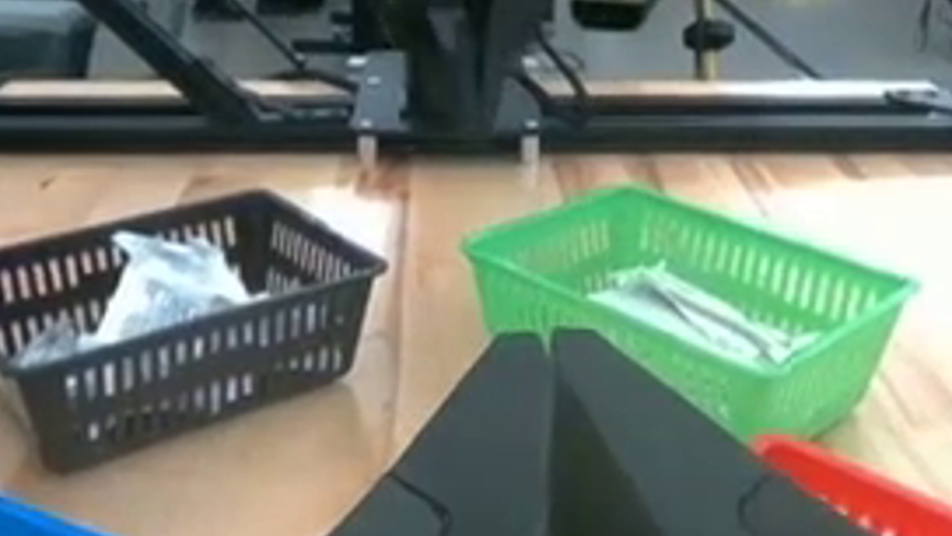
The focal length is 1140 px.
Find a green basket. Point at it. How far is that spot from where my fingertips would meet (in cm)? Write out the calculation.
Where the fingertips would meet: pixel (563, 374), depth ≈ 10.9 cm
Green basket: pixel (799, 401), depth ≈ 41.0 cm
Forward = object depth - fingertip depth = 41.0 - 10.9 = 30.1 cm
Right of the fingertips ≈ 11.5 cm
Down from the fingertips ≈ 6.1 cm
Straight-line distance = √(forward² + right² + down²) = √(30.1² + 11.5² + 6.1²) = 32.8 cm
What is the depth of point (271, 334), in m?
0.451
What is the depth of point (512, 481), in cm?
7.2
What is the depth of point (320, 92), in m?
0.836
